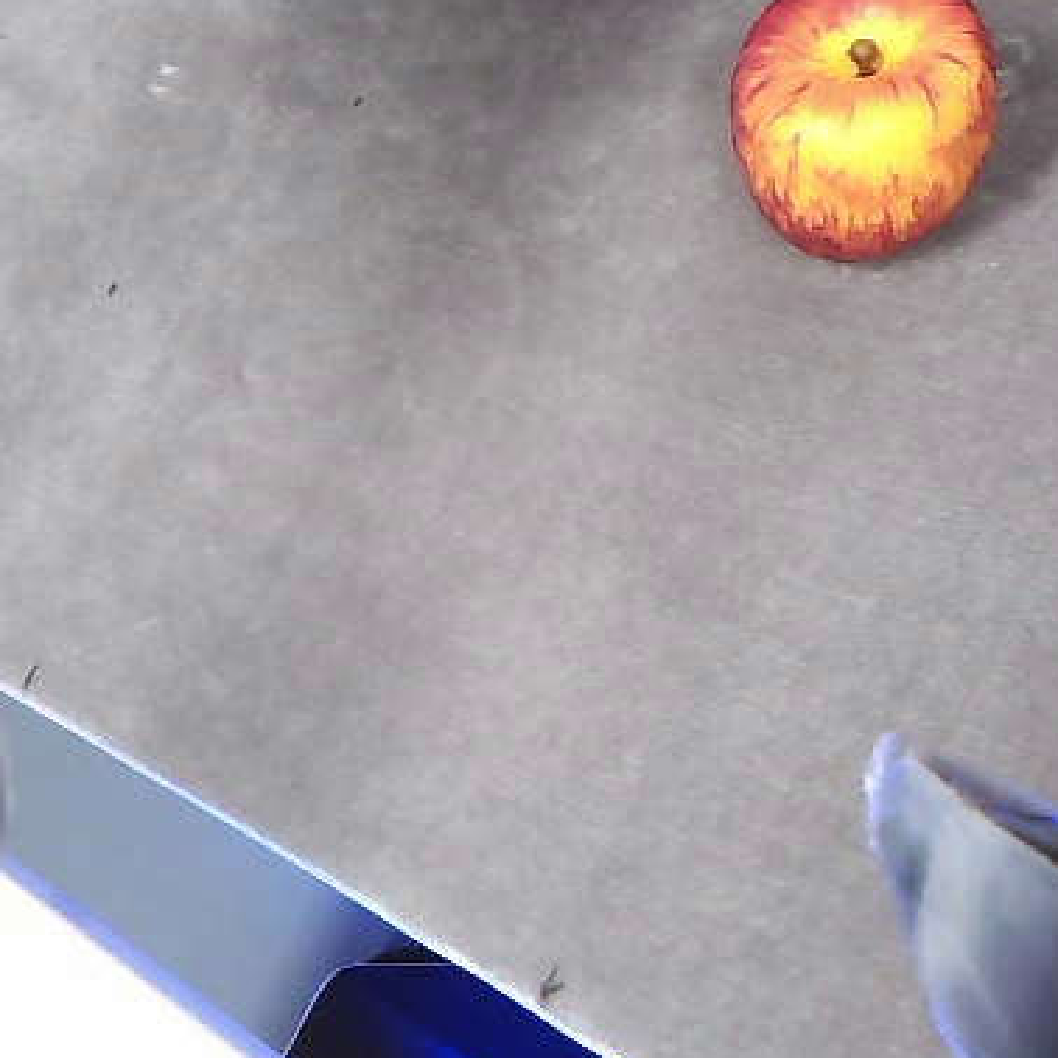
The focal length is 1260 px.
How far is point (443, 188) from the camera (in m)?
0.46
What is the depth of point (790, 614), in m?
0.35
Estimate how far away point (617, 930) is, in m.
0.34
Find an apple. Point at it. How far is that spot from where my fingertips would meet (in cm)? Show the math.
Where the fingertips would meet: at (446, 771), depth ≈ 13.4 cm
Apple: at (866, 110), depth ≈ 32.3 cm
Ahead = object depth - fingertip depth = 32.3 - 13.4 = 18.9 cm
Right of the fingertips ≈ 10.7 cm
Down from the fingertips ≈ -13.2 cm
Straight-line distance = √(ahead² + right² + down²) = √(18.9² + 10.7² + (-13.2)²) = 25.4 cm
